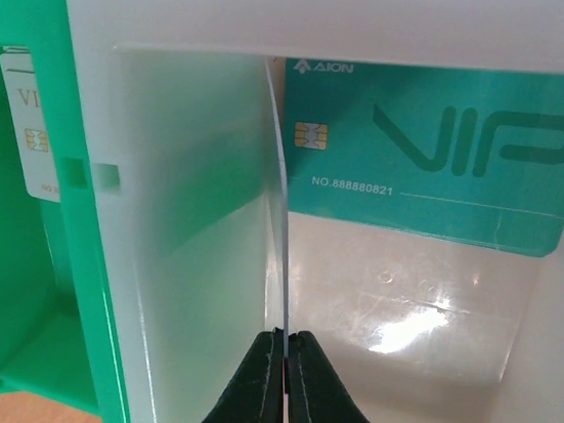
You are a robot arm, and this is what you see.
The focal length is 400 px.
farther from lens, the point at (82, 246) or the point at (470, 103) = The point at (470, 103)
farther of the point at (12, 293) and the point at (309, 126) = The point at (12, 293)
the point at (434, 161) depth value = 0.126 metres
